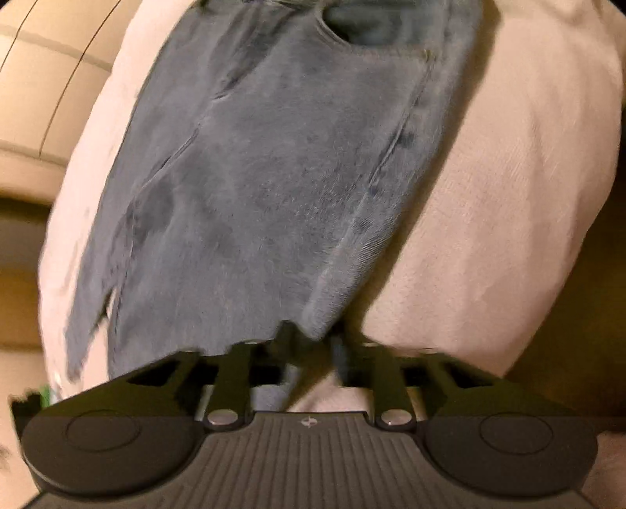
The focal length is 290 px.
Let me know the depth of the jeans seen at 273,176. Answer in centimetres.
18.0 centimetres
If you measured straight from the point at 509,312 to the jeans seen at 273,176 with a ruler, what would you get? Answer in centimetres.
15.7 centimetres
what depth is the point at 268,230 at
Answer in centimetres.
16.8 centimetres
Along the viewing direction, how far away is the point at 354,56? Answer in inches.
6.0 inches
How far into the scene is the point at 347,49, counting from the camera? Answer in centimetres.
15.4 centimetres
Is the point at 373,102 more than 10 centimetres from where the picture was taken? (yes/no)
yes
